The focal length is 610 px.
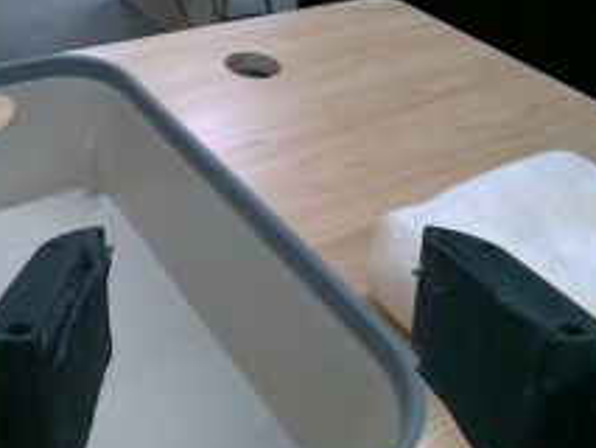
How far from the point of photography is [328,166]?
1.423 feet

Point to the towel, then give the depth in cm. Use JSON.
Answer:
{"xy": [572, 245], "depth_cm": 33.7}

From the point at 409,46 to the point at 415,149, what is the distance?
0.187 m

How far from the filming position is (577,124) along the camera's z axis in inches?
21.23

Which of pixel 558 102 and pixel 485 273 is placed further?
pixel 558 102

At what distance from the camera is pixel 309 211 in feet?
1.286

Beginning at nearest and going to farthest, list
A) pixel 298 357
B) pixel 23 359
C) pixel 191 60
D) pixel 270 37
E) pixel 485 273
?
pixel 23 359 → pixel 485 273 → pixel 298 357 → pixel 191 60 → pixel 270 37

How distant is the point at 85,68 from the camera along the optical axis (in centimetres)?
31.6

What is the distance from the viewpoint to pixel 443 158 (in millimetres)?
466

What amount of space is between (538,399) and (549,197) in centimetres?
30.1

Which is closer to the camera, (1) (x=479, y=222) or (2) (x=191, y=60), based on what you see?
(1) (x=479, y=222)

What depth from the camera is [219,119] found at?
46.0 cm

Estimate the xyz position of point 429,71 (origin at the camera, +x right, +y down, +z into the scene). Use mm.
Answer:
(115, -137, 576)

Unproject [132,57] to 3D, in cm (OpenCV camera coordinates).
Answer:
(-14.3, -14.5, 51.5)

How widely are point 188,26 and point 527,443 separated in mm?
1818

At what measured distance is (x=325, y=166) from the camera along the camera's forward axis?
0.433 meters

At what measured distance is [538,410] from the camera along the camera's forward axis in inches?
3.00

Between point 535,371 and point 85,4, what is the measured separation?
2.138 metres
